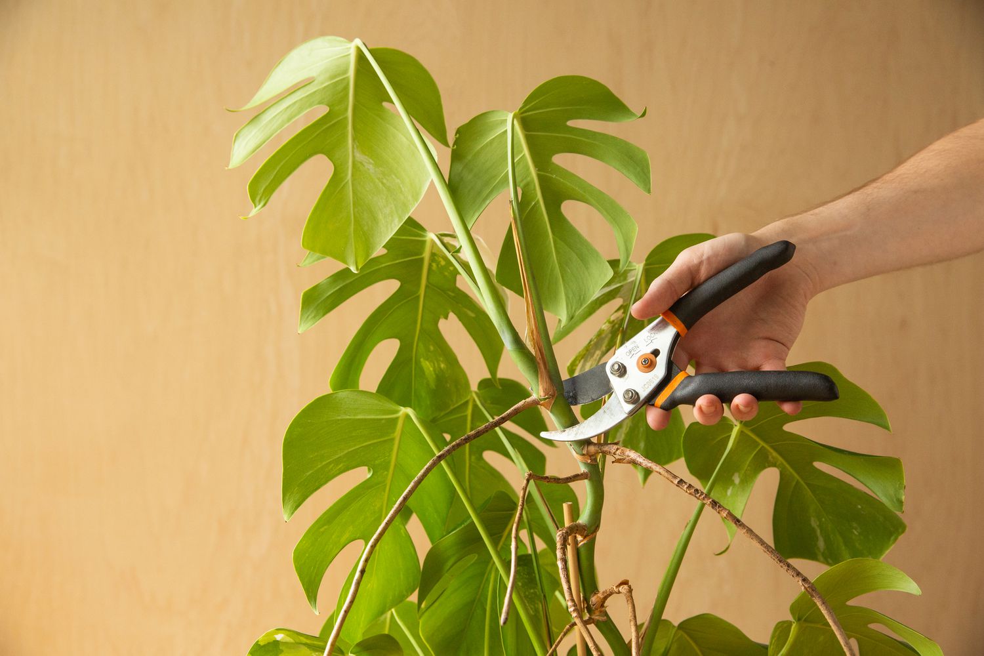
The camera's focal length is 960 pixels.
range the pruning shears at x=673, y=382 to the plant stem at x=460, y=233	7 in.
nearer of the shear handle grip at x=754, y=386 and the large green leaf at x=551, y=184	The shear handle grip.
depth to the point at x=316, y=239	25 in.
est. distance the point at x=316, y=239 to the large green leaf at x=551, y=184	8 in.
the pruning shears at x=673, y=382 distance to camera	23 in.
